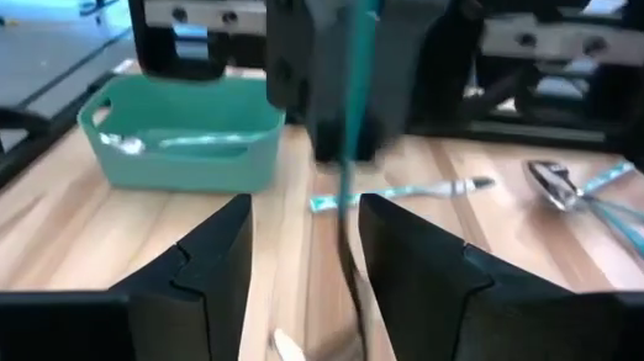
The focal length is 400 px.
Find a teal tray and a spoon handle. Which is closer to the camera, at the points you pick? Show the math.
Teal tray: pixel (161, 109), depth ≈ 49.1 cm
Spoon handle: pixel (621, 226), depth ≈ 39.2 cm
Depths: 39.2 < 49.1
Answer: spoon handle
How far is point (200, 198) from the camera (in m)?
0.408
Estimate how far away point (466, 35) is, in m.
0.121
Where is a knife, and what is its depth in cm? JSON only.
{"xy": [445, 189], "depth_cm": 43.5}
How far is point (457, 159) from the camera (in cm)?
48.7
